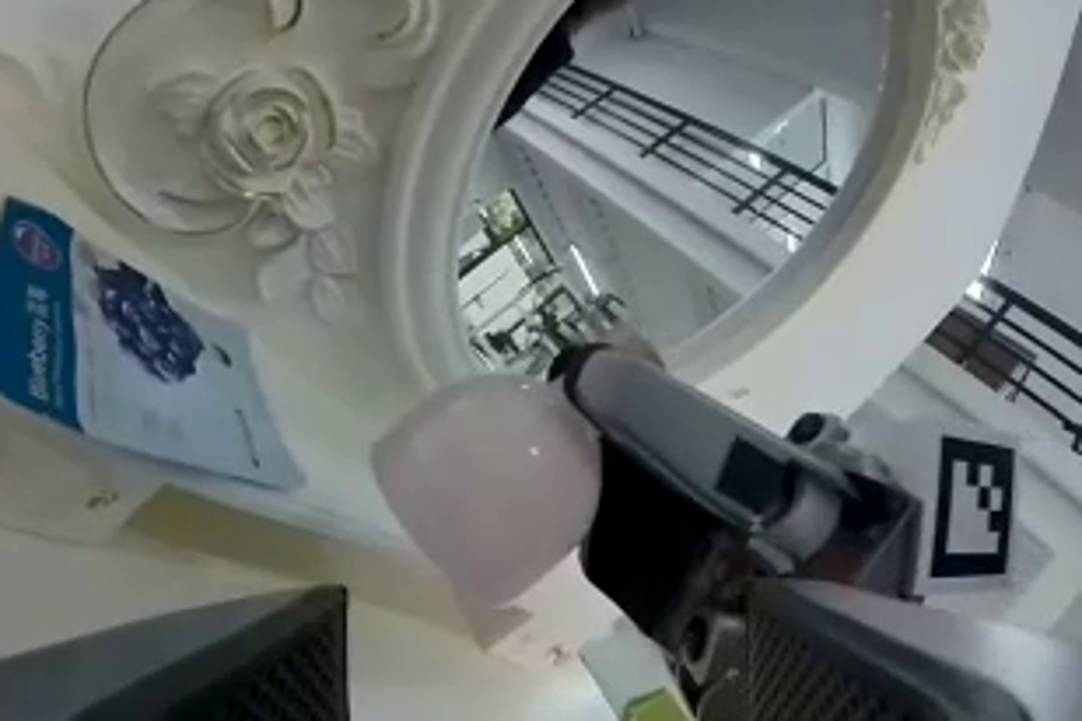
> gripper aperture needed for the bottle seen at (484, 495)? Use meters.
0.069 m
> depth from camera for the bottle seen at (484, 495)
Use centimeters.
15.8 cm
